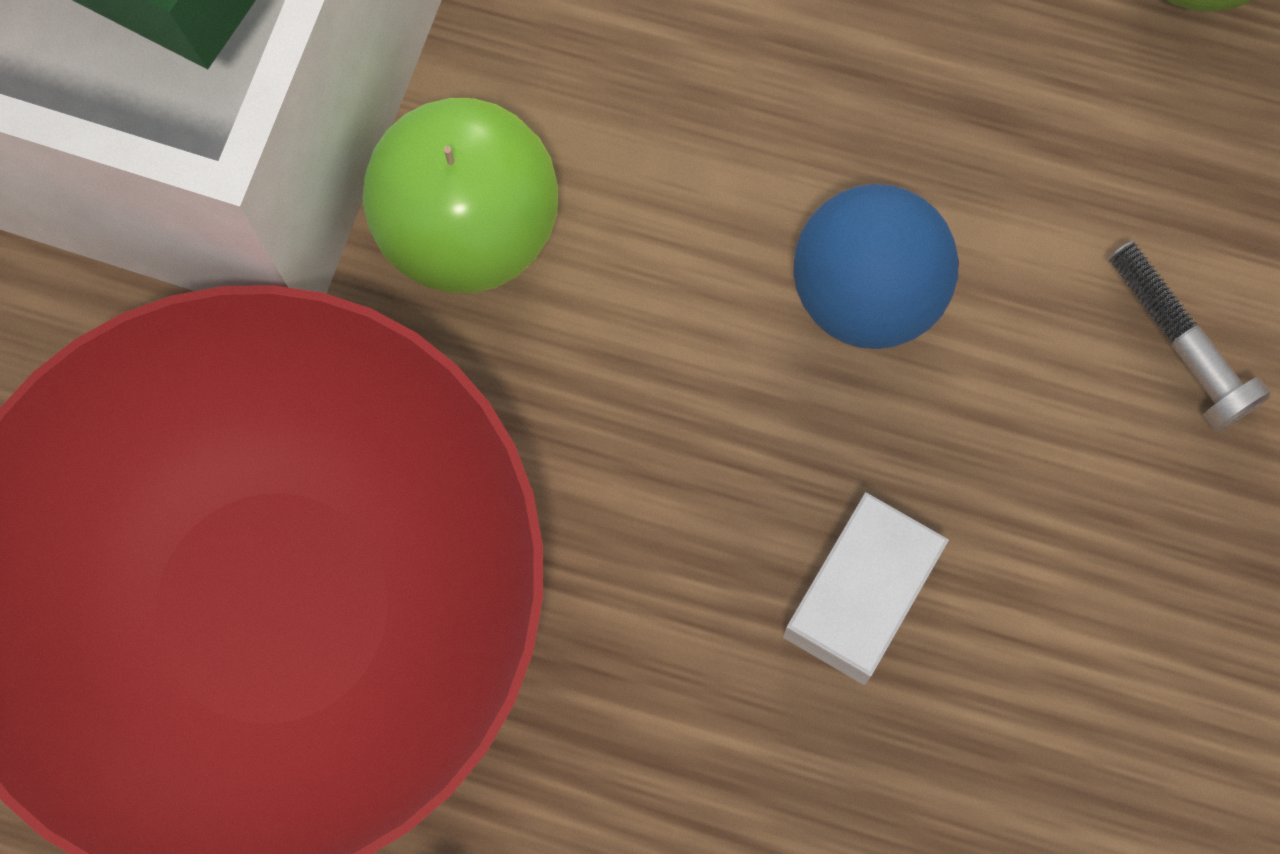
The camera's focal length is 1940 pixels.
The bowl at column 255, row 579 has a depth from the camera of 671 mm.
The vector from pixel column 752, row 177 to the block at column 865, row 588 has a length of 163 mm.
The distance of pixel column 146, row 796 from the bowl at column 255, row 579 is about 82 mm.
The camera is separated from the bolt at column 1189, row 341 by 673 mm.
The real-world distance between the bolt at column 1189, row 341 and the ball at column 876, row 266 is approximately 119 mm.
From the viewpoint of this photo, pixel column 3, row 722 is 622 mm away.
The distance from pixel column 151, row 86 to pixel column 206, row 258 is 103 mm.
